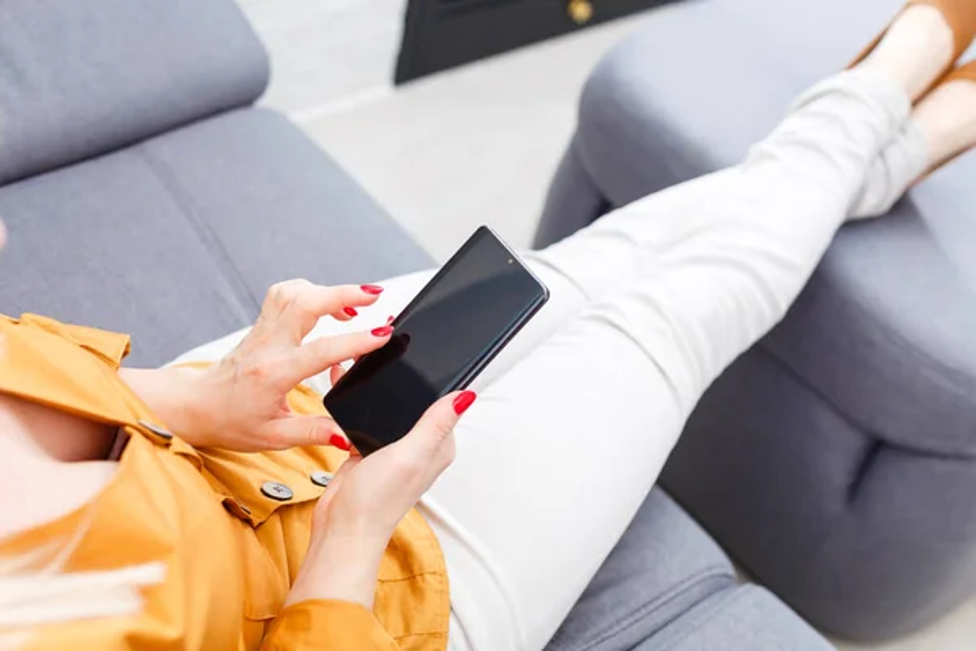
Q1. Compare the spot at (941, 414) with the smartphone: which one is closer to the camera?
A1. Pretty sure it's the smartphone.

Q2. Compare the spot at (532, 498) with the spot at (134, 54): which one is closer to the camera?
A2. Pretty sure it's the spot at (532, 498).

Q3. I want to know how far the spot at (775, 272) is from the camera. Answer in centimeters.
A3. Close to 101.7 cm.

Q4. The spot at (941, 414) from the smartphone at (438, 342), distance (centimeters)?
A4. They're about 39.9 cm apart.

